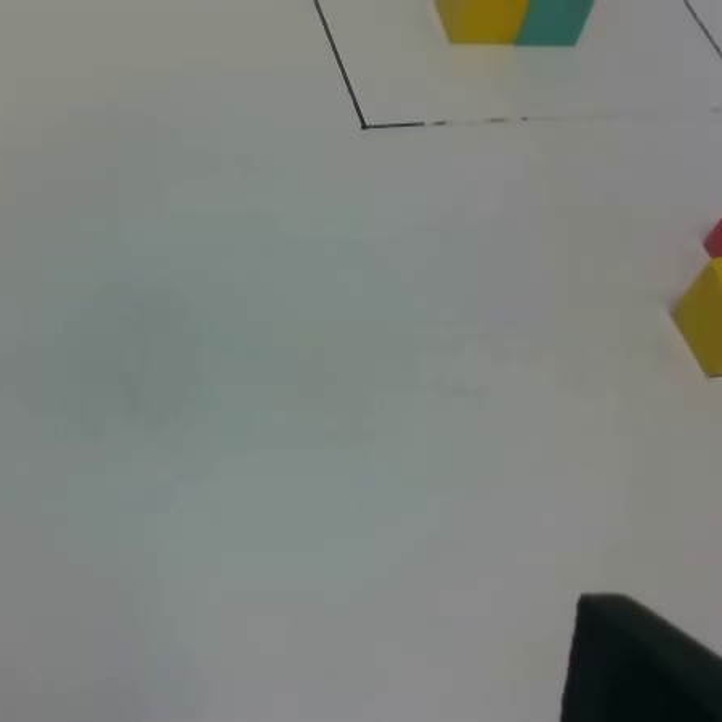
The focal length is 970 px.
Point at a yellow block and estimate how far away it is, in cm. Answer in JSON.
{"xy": [705, 313], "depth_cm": 43.6}
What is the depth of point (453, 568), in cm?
37.7
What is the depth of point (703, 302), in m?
0.434
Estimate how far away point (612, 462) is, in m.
0.411
